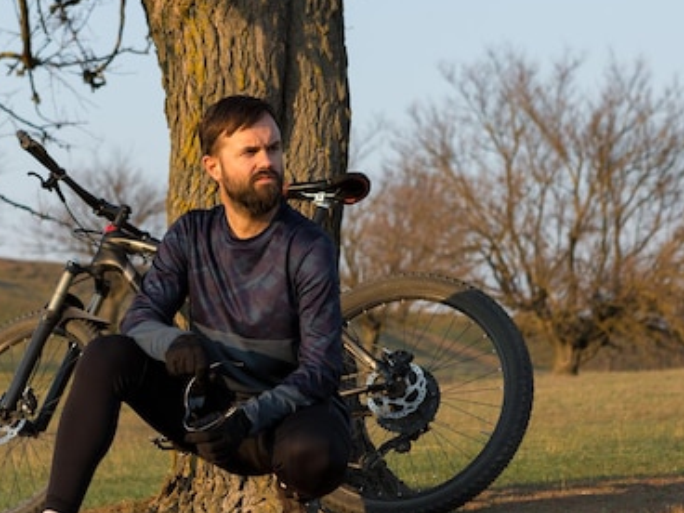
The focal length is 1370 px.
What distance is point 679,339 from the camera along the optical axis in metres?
39.2

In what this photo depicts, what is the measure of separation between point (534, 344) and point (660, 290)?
10.9m

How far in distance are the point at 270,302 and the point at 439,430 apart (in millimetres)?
1402

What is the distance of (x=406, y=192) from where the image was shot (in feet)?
131

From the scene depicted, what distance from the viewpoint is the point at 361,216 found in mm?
40412

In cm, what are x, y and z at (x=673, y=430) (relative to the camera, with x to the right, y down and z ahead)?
(276, 145, 1159)

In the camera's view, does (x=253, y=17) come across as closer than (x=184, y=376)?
No

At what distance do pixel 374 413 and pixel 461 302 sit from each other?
0.57 m

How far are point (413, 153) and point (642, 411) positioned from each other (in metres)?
26.2

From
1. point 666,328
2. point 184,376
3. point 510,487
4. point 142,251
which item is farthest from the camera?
point 666,328

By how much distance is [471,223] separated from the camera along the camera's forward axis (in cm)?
3932

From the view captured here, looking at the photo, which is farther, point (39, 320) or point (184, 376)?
point (39, 320)

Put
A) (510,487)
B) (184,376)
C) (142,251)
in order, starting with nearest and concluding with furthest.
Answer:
(184,376) → (142,251) → (510,487)

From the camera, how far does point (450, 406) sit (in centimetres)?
568

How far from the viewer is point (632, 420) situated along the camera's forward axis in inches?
536

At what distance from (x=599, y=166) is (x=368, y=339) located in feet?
117

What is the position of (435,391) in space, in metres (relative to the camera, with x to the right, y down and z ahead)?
(0.34, 0.49, 5.00)

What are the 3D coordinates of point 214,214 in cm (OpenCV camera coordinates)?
(-44, -15, 472)

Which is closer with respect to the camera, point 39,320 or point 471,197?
point 39,320

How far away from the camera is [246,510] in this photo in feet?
18.5

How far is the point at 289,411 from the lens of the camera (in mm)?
4309

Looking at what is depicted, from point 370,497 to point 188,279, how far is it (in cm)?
115

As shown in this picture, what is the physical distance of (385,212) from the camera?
39.6 metres
